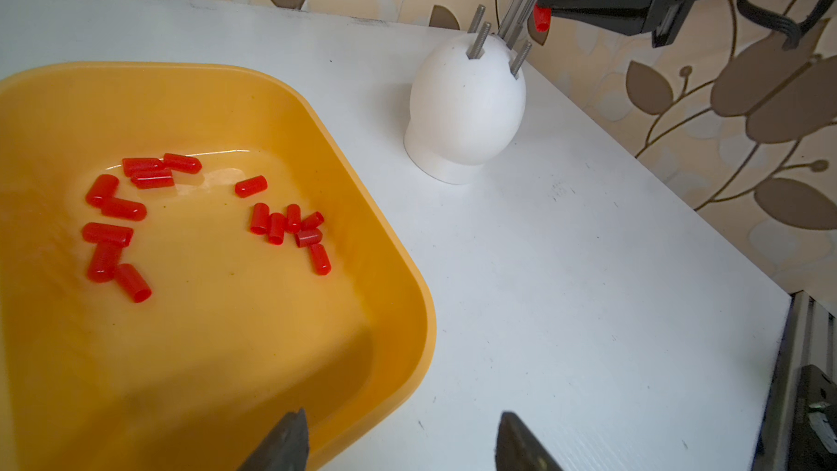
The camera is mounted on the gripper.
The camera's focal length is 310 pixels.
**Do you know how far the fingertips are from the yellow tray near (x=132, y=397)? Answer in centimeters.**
15.1 cm

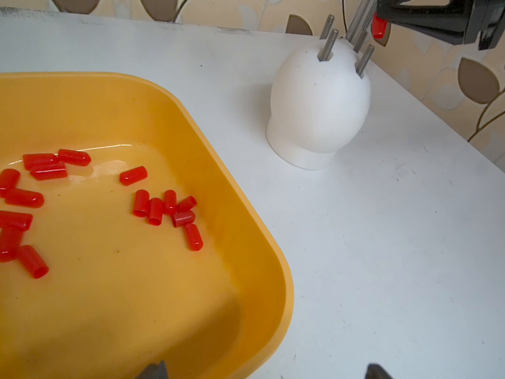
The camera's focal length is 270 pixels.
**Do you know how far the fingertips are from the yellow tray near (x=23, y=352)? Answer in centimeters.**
15.6 cm

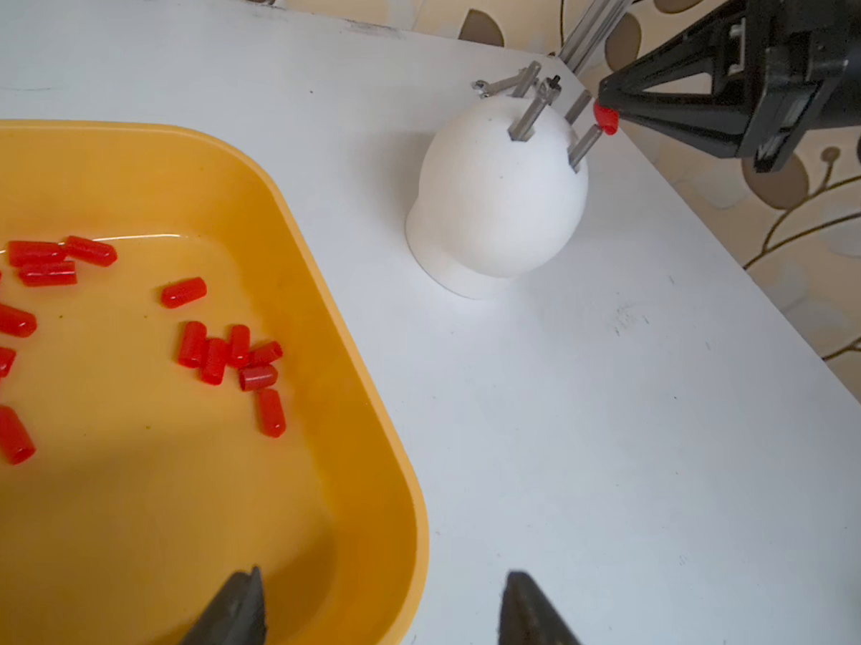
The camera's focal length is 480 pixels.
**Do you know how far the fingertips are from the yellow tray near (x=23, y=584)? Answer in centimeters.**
16.5 cm

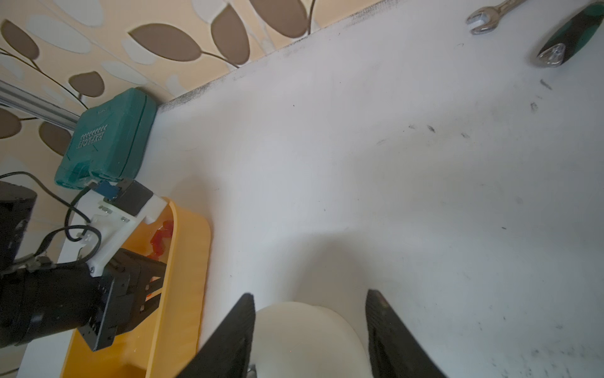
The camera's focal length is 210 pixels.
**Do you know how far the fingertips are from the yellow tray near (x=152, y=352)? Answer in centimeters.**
22.2 cm

